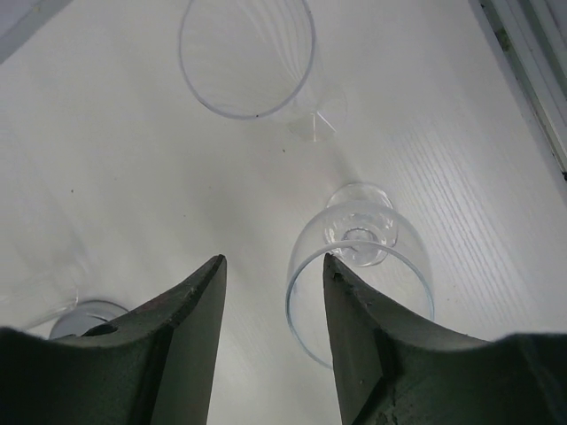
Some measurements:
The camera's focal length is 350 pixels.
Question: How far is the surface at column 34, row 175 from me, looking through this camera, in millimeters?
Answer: About 409 mm

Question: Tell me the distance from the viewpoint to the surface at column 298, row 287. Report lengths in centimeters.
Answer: About 36.1 cm

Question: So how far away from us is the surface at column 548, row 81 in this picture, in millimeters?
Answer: About 283 mm

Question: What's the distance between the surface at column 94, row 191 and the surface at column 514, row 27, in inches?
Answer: About 17.3 in

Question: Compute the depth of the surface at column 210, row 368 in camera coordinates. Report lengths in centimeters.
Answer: About 11.3 cm

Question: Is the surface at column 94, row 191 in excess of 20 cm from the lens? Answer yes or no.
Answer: Yes

